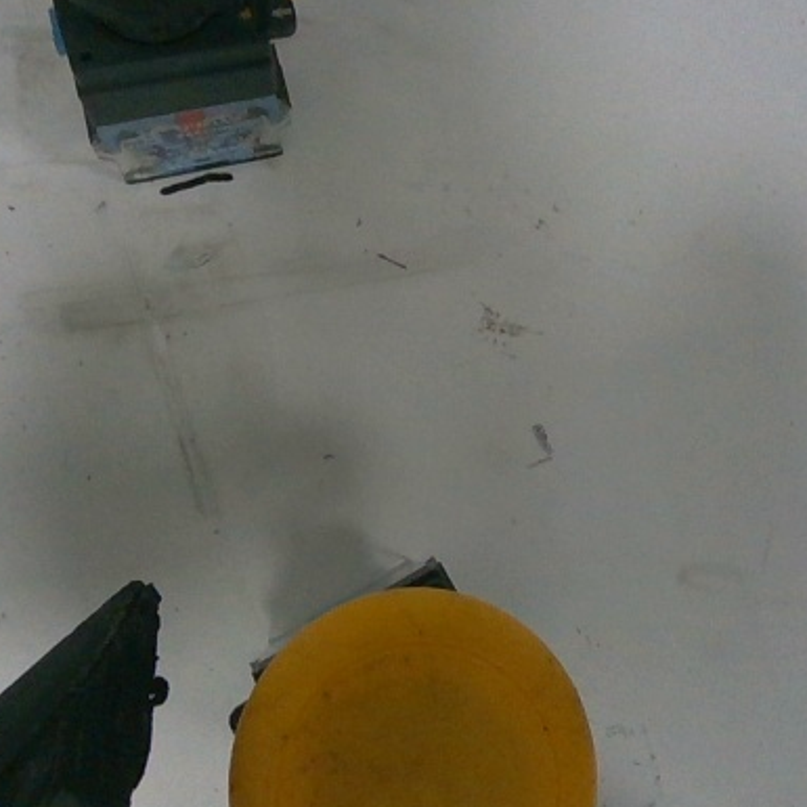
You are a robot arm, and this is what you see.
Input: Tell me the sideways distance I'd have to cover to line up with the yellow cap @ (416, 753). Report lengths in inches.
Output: My estimate is 0.3 inches left.
